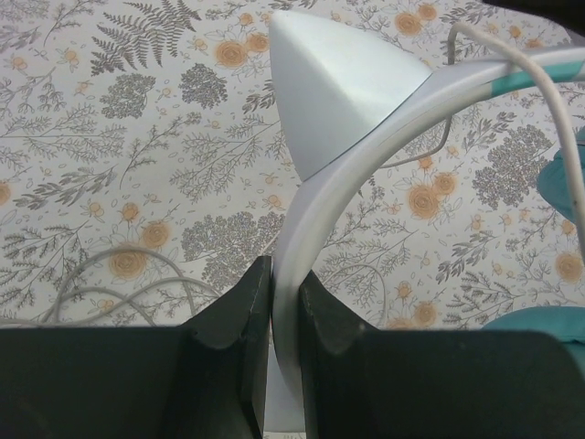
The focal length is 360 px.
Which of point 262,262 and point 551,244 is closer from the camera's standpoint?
point 262,262

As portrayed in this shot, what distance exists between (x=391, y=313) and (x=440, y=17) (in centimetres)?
43.5

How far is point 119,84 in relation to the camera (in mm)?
433

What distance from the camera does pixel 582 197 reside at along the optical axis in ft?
0.388

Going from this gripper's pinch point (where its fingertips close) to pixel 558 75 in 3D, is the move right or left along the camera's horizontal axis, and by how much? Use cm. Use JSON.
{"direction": "right", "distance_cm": 7.3}

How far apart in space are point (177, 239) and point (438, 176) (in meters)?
0.342

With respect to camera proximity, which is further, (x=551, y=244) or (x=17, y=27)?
(x=551, y=244)

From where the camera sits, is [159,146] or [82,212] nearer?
[82,212]

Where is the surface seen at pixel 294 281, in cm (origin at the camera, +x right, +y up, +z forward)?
(0.3, -1.8, 11.3)

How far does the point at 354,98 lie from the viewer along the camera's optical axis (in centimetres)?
9.6

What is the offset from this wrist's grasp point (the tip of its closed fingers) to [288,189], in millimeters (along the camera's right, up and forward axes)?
(5, 58, 290)

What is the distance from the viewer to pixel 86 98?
1.392 feet

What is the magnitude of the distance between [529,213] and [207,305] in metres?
0.442

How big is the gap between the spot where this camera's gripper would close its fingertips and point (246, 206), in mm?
285

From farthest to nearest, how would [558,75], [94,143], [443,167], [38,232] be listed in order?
[443,167] > [94,143] > [38,232] > [558,75]

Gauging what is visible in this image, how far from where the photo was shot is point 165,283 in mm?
397

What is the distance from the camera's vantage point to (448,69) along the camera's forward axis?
10.0 cm

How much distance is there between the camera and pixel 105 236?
39.7 centimetres

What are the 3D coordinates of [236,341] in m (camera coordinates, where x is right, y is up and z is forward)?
(-0.009, -0.022, 0.065)

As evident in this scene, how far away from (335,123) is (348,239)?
0.348 meters

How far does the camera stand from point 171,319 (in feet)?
1.282

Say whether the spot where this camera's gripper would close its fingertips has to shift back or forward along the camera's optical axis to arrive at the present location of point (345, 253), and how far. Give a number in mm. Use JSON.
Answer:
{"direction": "forward", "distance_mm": 285}

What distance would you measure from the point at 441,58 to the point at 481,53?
6.5cm

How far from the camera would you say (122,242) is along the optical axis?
39.9cm

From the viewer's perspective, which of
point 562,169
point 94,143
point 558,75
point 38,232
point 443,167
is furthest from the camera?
point 443,167

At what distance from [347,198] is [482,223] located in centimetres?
43.9

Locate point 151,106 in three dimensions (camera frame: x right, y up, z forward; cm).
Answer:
(-16.3, 14.1, 43.4)
